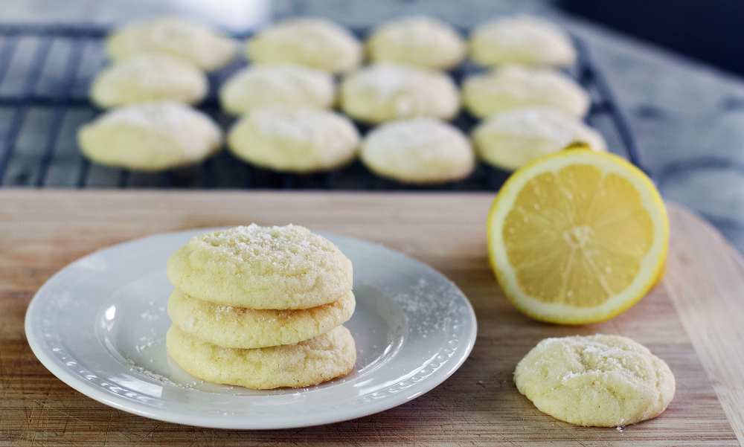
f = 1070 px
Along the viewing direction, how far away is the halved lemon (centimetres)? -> 40.5
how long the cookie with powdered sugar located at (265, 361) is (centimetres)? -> 5.8
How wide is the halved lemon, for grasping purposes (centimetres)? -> 6.8
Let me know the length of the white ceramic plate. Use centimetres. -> 14.8
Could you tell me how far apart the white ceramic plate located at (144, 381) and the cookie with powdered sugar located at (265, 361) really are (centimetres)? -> 3.8
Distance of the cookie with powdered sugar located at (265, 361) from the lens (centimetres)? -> 34.2
